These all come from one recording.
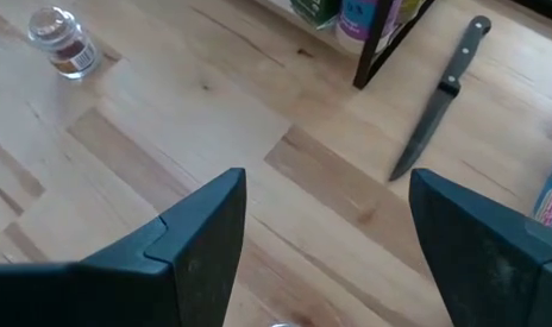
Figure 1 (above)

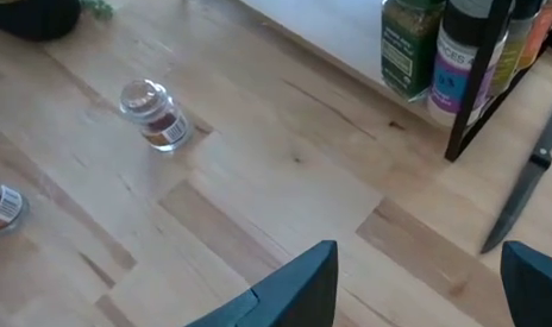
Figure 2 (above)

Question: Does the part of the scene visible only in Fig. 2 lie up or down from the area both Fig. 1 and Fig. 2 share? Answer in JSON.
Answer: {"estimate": "up"}

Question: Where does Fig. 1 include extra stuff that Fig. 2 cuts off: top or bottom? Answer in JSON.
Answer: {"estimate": "bottom"}

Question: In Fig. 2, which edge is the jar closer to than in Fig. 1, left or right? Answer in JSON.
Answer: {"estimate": "right"}

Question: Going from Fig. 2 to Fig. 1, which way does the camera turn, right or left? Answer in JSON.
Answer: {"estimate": "right"}

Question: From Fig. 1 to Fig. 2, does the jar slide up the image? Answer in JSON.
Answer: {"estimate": "no"}

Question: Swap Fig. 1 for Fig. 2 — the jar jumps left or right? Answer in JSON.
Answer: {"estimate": "right"}

